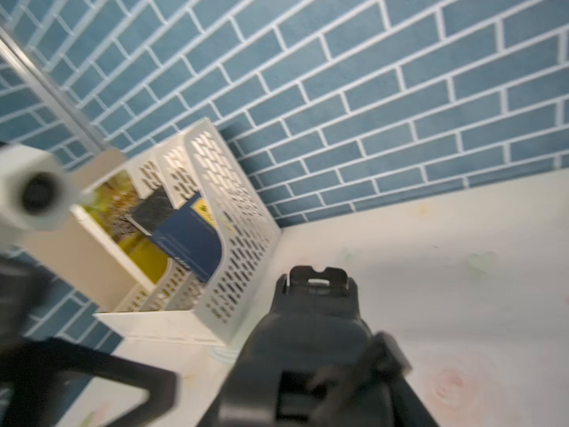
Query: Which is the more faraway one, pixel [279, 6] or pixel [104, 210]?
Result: Between pixel [104, 210] and pixel [279, 6], the one that lies farther from the camera is pixel [104, 210].
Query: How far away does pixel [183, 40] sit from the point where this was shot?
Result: The range from the camera to pixel [183, 40] is 48.7 cm.
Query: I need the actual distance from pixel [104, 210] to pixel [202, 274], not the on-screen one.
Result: A string stretched from pixel [104, 210] to pixel [202, 274] would measure 19.3 cm.
